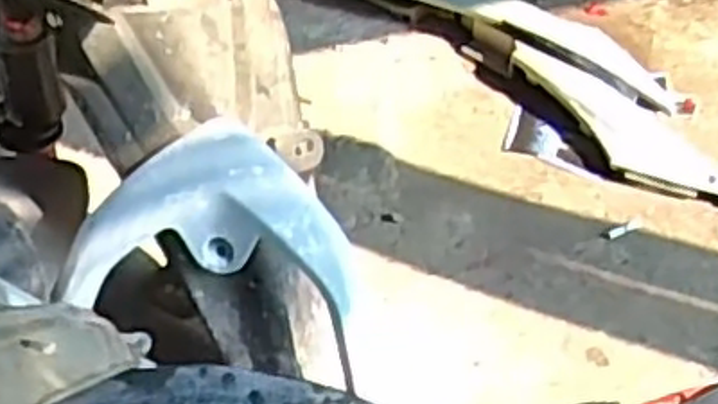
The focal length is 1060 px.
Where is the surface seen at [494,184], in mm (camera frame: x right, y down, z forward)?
(148, -20, 1158)

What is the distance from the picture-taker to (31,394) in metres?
0.481

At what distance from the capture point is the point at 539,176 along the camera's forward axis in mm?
1161

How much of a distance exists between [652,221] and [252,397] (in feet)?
1.896

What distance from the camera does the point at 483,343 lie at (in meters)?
1.009

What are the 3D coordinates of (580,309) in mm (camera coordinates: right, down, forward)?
(217, 106, 1030)

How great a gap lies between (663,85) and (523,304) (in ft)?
1.245

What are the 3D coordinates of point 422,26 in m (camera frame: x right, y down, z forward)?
(0.082, -0.226, 1.363)

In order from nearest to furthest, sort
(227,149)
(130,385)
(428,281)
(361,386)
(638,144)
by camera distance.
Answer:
(130,385), (227,149), (361,386), (428,281), (638,144)

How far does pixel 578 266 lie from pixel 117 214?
47.6 centimetres

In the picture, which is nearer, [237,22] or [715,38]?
[237,22]

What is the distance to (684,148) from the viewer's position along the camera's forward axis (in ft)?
3.843

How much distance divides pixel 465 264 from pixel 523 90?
27.2 centimetres

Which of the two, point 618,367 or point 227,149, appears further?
point 618,367

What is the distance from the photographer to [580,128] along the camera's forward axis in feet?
3.903

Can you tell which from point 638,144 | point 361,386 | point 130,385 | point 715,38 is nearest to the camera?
point 130,385

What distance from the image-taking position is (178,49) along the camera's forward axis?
819 millimetres

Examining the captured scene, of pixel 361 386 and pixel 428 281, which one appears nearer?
pixel 361 386

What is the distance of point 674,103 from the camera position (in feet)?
4.028

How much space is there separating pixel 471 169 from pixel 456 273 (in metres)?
0.156

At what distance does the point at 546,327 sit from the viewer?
1020 millimetres

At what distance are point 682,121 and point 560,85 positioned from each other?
148 mm

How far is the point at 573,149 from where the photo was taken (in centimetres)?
117.8
